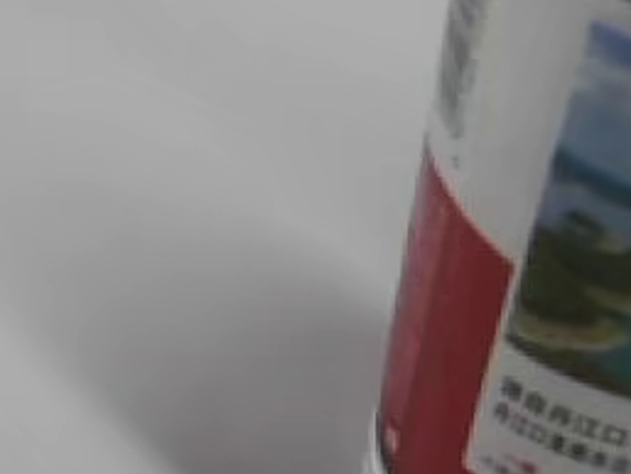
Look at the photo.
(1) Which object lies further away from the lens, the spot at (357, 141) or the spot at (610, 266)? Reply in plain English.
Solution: Comparing the spot at (610, 266) and the spot at (357, 141), the more distant object is the spot at (357, 141).
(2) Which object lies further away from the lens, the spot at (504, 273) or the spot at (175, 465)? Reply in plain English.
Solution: Comparing the spot at (175, 465) and the spot at (504, 273), the more distant object is the spot at (175, 465).
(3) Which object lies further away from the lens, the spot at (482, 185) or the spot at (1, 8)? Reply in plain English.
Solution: Comparing the spot at (1, 8) and the spot at (482, 185), the more distant object is the spot at (1, 8).
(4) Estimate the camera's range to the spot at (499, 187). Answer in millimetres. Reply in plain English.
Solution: Along the camera's viewing axis, the spot at (499, 187) is 132 millimetres out.
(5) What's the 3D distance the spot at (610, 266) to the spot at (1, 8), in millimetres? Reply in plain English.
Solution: The estimated distance from the spot at (1, 8) to the spot at (610, 266) is 247 millimetres.
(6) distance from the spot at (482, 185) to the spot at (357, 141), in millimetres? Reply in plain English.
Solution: A string stretched from the spot at (482, 185) to the spot at (357, 141) would measure 163 millimetres.
